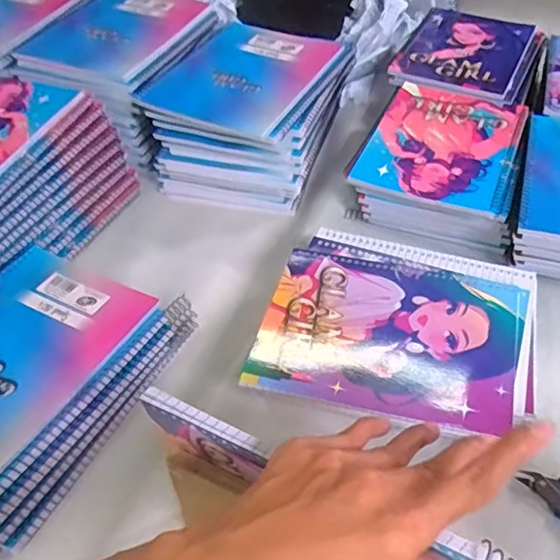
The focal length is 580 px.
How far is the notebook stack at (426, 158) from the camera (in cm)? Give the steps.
Edge pixels: (346, 167), (513, 200)
Actual span ≈ 18.8 cm
Apparent span = √((513 − 346)² + (200 − 167)²) = 170 px
Depth = focal length × actual span ÷ apparent span = 580 × 18.8 ÷ 170 = 64.1 cm
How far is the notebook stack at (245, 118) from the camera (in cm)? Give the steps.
Edge pixels: (133, 101), (339, 101)
Actual span ≈ 23.7 cm
Apparent span = 339 − 133 = 206 px
Depth = focal length × actual span ÷ apparent span = 580 × 23.7 ÷ 206 = 66.7 cm
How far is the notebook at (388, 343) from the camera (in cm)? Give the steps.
Edge pixels: (266, 307), (531, 368)
Actual span ≈ 21.6 cm
Apparent span = √((531 − 266)² + (368 − 307)²) = 272 px
Depth = focal length × actual span ÷ apparent span = 580 × 21.6 ÷ 272 = 46.1 cm
